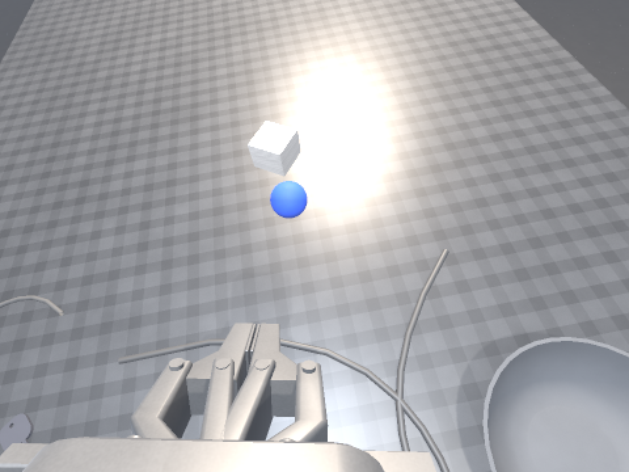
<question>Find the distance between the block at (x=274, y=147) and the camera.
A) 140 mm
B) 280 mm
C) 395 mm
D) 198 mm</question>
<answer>C) 395 mm</answer>
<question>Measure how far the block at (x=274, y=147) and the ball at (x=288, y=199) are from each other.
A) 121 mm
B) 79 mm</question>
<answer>B) 79 mm</answer>
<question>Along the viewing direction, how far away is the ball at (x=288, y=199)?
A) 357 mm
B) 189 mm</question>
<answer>A) 357 mm</answer>
